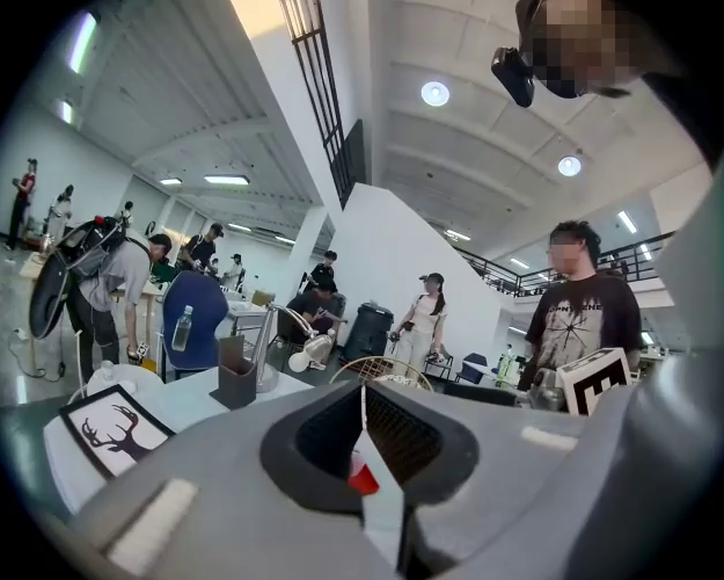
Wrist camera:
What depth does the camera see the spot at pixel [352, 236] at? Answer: Around 346.3 centimeters.
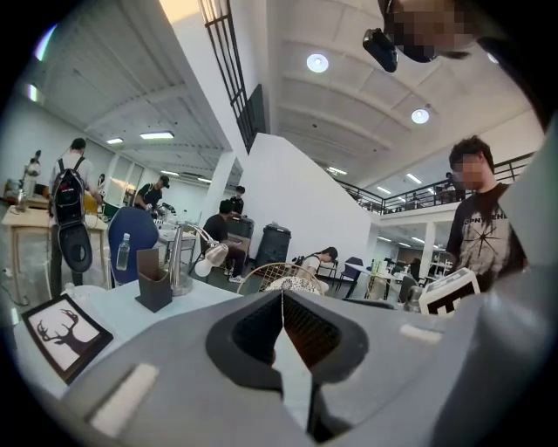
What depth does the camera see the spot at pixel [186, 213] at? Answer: Around 476.4 centimeters.
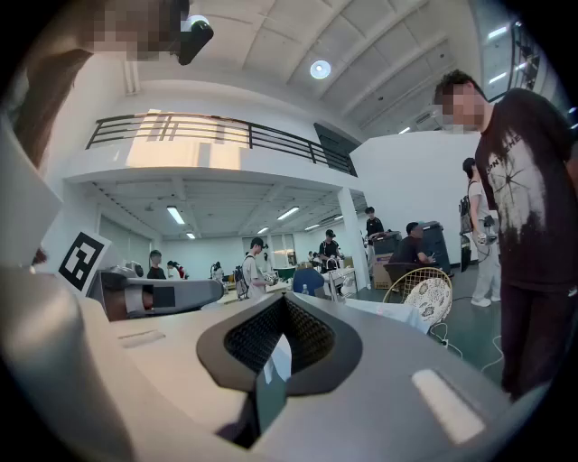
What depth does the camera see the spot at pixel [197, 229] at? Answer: Around 486.2 centimeters.
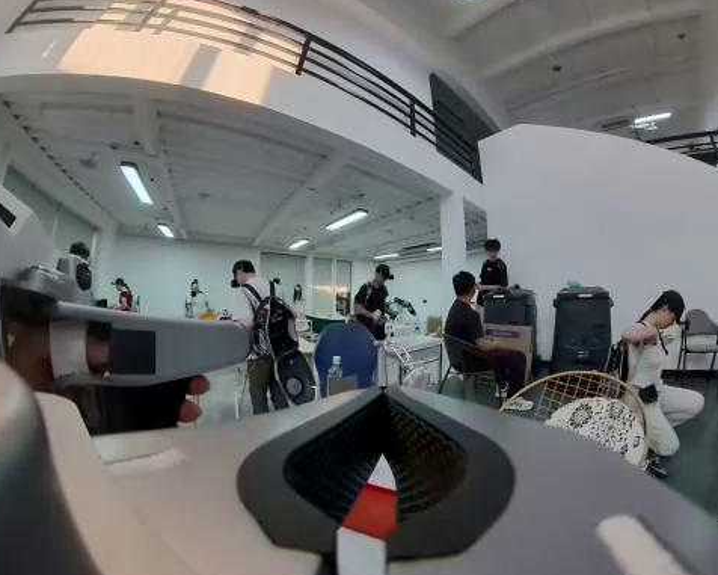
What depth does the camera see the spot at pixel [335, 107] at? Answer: Around 167.0 centimeters.
